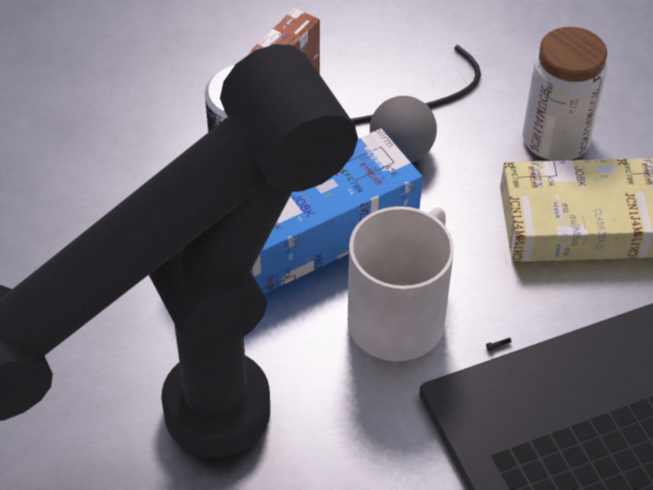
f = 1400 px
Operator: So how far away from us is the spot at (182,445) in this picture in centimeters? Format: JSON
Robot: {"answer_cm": 118}
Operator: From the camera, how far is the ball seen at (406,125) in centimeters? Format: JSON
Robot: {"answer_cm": 134}
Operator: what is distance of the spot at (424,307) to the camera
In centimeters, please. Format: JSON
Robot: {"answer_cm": 119}
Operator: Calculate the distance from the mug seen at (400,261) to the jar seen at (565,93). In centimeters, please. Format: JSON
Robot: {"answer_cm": 23}
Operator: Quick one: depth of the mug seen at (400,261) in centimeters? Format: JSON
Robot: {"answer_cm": 127}
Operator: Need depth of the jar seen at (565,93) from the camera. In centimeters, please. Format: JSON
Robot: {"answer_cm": 132}
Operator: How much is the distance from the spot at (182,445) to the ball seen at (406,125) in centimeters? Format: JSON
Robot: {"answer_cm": 38}
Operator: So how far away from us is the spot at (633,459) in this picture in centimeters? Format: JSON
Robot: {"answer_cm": 117}
